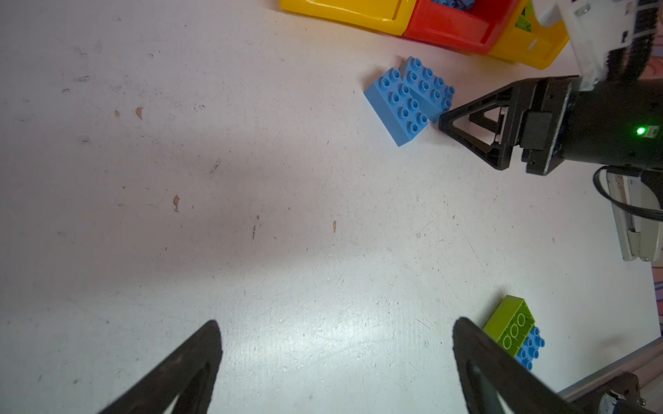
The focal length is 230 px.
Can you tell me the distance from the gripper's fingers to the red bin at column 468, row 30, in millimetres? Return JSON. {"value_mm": 305}
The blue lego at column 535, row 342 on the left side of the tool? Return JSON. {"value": false}
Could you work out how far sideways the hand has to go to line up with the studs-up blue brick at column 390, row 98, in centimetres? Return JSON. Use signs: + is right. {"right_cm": 5}
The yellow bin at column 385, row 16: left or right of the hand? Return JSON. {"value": "right"}
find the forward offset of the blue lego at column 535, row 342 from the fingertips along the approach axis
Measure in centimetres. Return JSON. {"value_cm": 11}
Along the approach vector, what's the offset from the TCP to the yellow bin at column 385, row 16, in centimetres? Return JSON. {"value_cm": 20}
